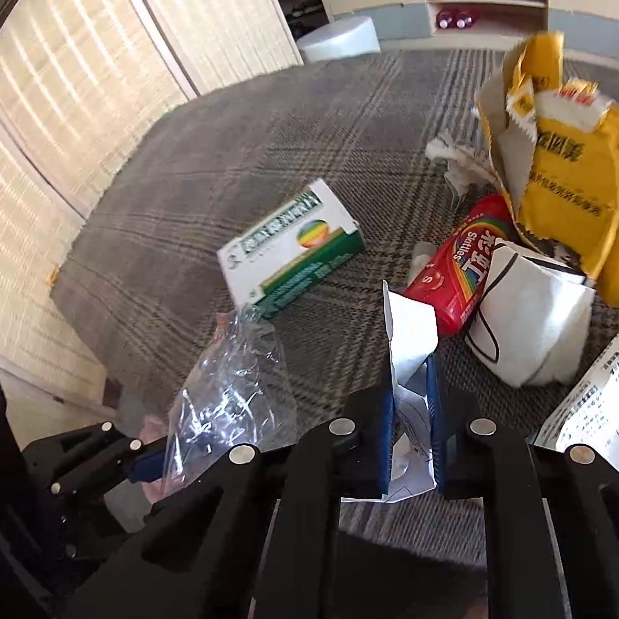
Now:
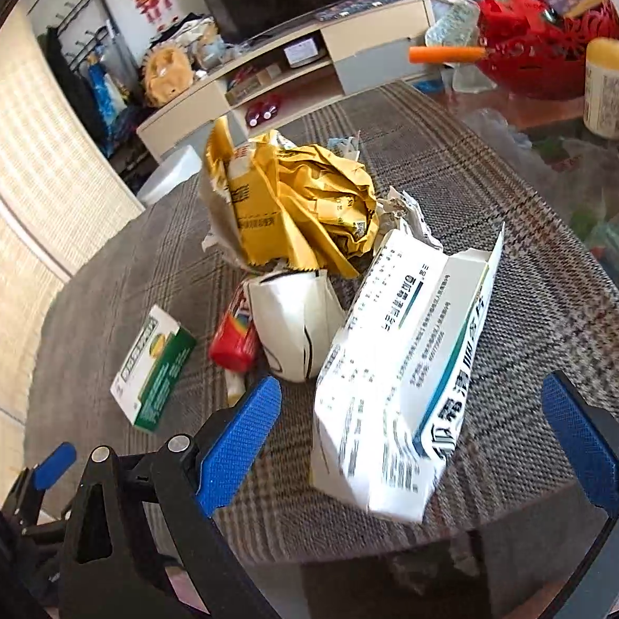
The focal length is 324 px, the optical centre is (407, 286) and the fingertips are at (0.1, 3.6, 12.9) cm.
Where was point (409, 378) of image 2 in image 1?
out of view
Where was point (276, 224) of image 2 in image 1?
[600, 218]
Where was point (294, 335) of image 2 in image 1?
[542, 341]
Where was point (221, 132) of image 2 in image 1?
[545, 51]
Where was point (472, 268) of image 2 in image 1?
out of view
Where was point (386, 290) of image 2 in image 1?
out of view
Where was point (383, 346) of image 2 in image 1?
out of view
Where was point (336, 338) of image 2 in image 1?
[593, 376]
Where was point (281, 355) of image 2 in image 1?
[507, 348]
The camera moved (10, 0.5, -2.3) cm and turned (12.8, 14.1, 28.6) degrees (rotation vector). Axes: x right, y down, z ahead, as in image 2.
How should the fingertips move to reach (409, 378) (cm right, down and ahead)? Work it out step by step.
In image 1: out of view, so can't triangulate
Depth by eye ≈ 14.0 cm
Right of the camera = (x − centre x) × depth / focal length = (409 − 407) × 14.0 / 324 = 0.1 cm
Down from the camera = (y − centre y) × depth / focal length = (378 − 286) × 14.0 / 324 = 4.0 cm
Offset = (right, down, depth) − fingertips = (0.1, 4.0, 14.0) − (0.1, 3.6, 12.9) = (0.0, 0.4, 1.1) cm
Is that point where the fingertips would close? maybe
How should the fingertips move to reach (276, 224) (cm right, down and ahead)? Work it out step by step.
In image 1: (600, 218)
Lens distortion: too large to triangulate
Depth by eye ≈ 15.5 cm
Right of the camera ≈ -6.8 cm
Down from the camera ≈ -3.2 cm
Offset = (right, down, depth) − fingertips = (-6.8, -3.2, 15.5) − (0.1, 3.6, 12.9) = (-6.9, -6.8, 2.6) cm
Is that point where the fingertips would close? no
